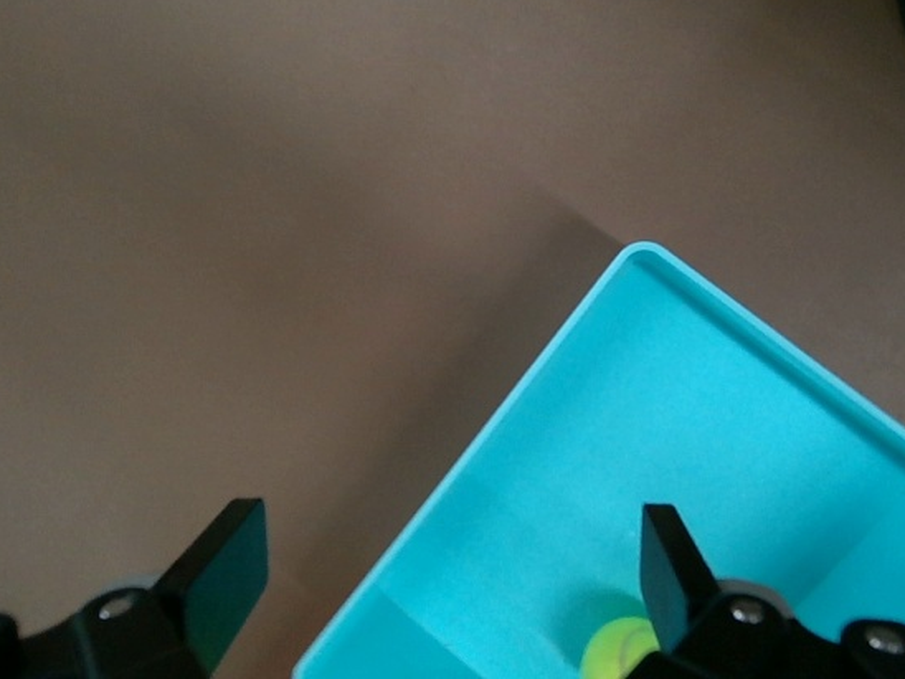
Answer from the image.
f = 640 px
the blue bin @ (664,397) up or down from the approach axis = down
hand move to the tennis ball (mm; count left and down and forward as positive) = -86, 179, 197
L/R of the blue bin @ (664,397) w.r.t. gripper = right
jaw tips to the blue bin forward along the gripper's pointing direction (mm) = 230
